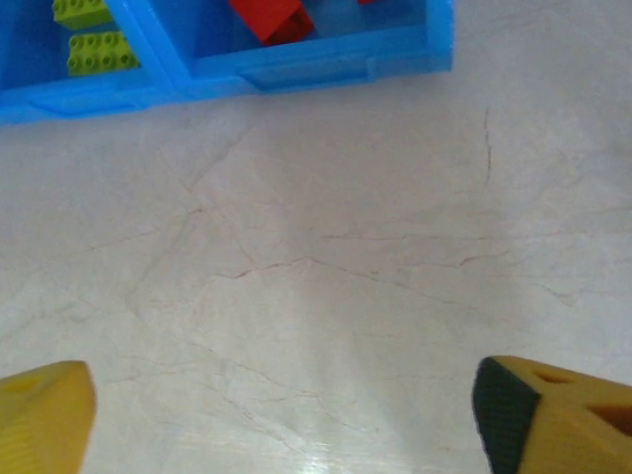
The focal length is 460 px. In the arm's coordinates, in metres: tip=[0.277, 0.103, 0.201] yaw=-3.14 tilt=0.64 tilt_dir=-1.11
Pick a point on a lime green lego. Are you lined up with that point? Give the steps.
Lime green lego: at (80, 8)
Going straight down, the gripper lands at: (382, 303)
Gap right in the picture ≈ -0.207 m
Gap up in the picture ≈ 0.211 m
Picture right, in the arm's axes = (cos(yaw), sin(yaw)) = (cos(-3.14), sin(-3.14)) = (-1.000, -0.002)
Picture up, in the arm's axes = (-sin(yaw), cos(yaw)) = (0.002, -1.000)
Move = gap right × picture right + gap up × picture up = -0.207 × (-1.000, -0.002) + 0.211 × (0.002, -1.000) = (0.207, -0.211) m
Goal = tip + move = (0.277, 0.103) + (0.207, -0.211) = (0.484, -0.108) m
Length of the move = √(0.207² + (-0.211)²) = 0.296 m
Lined up (within 0.02 m)? 0.296 ≥ 0.02, so no
